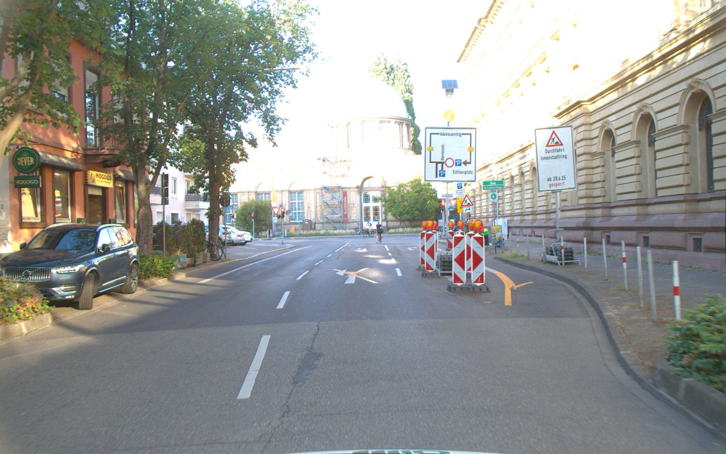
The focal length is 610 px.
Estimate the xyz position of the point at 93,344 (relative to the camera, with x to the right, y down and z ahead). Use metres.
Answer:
(-3.94, 1.65, 8.75)

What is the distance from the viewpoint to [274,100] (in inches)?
1095

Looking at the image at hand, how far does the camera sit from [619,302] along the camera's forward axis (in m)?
10.5

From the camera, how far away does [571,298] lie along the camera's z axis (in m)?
12.2

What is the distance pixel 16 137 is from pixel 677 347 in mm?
11060

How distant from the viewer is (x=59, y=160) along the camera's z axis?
20.8 m

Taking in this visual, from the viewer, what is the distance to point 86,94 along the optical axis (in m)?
23.4

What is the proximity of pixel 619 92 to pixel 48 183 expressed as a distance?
64.1 ft

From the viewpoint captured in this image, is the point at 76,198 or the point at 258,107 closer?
the point at 76,198

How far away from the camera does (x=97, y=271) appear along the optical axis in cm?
1348

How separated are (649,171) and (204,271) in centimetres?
1613

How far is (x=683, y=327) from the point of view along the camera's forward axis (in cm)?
541

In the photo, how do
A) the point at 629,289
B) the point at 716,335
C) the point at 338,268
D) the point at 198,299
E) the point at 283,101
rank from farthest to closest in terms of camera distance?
the point at 283,101, the point at 338,268, the point at 198,299, the point at 629,289, the point at 716,335

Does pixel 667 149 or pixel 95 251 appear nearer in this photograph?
pixel 95 251

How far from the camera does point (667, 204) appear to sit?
17.7 meters

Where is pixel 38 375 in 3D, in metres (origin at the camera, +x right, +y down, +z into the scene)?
(-3.80, 1.66, 7.01)

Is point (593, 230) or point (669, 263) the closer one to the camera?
point (669, 263)

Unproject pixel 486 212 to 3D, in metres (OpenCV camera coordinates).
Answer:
(9.77, -0.87, 50.60)

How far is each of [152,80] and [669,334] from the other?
18.2m

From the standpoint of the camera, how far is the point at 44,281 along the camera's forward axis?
12431 millimetres

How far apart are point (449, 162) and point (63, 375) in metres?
13.6

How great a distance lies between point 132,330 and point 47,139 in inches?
524

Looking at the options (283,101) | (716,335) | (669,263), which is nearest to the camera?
(716,335)
